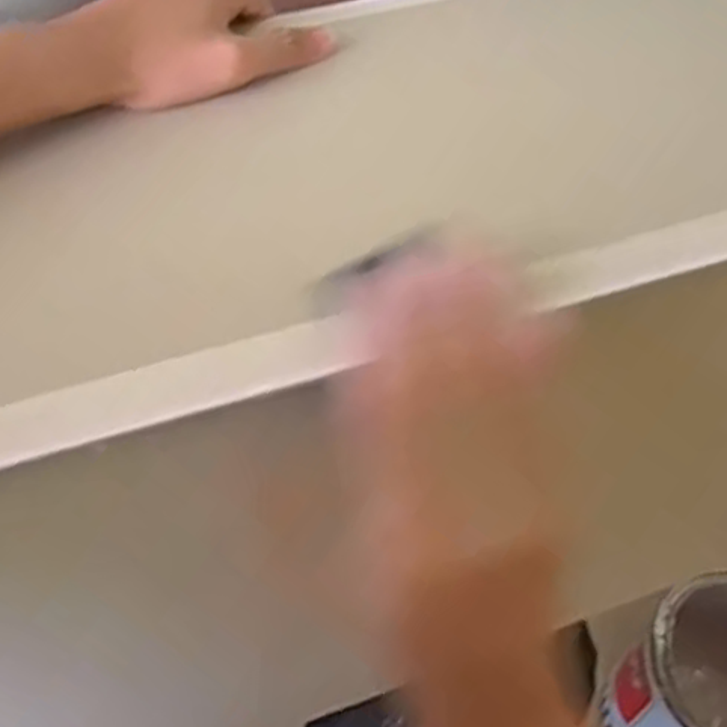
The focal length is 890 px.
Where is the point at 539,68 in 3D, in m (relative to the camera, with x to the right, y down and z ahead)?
(0.105, -0.177, 0.524)

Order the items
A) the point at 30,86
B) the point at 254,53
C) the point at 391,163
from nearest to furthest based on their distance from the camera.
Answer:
the point at 30,86 → the point at 254,53 → the point at 391,163

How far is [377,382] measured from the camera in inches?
12.06

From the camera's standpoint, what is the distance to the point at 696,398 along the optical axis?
0.495 meters

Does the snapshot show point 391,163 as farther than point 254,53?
Yes

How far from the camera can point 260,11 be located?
19.89 inches

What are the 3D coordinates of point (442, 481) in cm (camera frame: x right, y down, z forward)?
(2.7, 4.0, 30.9)

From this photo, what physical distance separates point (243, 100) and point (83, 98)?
0.081 meters

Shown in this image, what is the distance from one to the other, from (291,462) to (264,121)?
0.725ft

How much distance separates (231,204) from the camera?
0.465 meters

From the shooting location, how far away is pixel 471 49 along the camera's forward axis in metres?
0.508

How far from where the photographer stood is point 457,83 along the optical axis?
1.670 feet

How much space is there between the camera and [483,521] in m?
0.310

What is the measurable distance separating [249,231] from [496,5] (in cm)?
19.8

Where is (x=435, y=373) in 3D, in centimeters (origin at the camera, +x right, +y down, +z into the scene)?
(2.4, 0.3, 30.5)

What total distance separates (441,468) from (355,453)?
1.18 inches

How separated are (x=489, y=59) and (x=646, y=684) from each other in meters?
0.576

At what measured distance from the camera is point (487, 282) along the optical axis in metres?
0.302

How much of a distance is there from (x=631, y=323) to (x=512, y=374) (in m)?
0.204

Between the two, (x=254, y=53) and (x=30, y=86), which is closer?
(x=30, y=86)

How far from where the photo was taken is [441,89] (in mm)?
505

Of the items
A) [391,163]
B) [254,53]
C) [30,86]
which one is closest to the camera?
[30,86]
